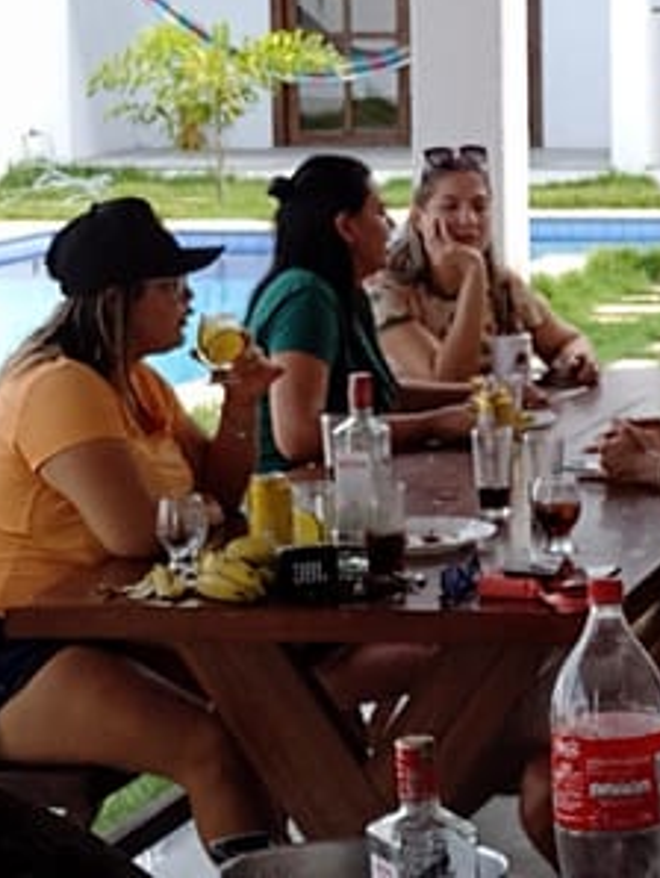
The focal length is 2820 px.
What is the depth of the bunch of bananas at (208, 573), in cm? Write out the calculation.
Edge pixels: (137, 581), (272, 582)
Real size ~ 18.4 cm
Size in the image = sqrt((272 - 137)**2 + (582 - 581)**2) = 135 px
Depth = focal length * real size / size in the image = 2820 * 18.4 / 135 = 384.4 cm
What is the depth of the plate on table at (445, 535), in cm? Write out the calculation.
Edge pixels: (405, 537), (494, 537)
Real size ~ 13.3 cm
Size in the image = 494 - 405 = 89 px
Depth = focal length * real size / size in the image = 2820 * 13.3 / 89 = 421.4 cm
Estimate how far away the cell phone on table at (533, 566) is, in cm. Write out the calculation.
Edge pixels: (502, 566), (565, 565)
Real size ~ 8.7 cm
Size in the image = sqrt((565 - 502)**2 + (566 - 565)**2) = 63 px
Depth = focal length * real size / size in the image = 2820 * 8.7 / 63 = 389.4 cm
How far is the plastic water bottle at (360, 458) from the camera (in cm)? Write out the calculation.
Edge pixels: (357, 372), (362, 545)
Real size ~ 24.6 cm
Size in the image = sqrt((362 - 357)**2 + (545 - 372)**2) = 173 px
Depth = focal length * real size / size in the image = 2820 * 24.6 / 173 = 401.0 cm
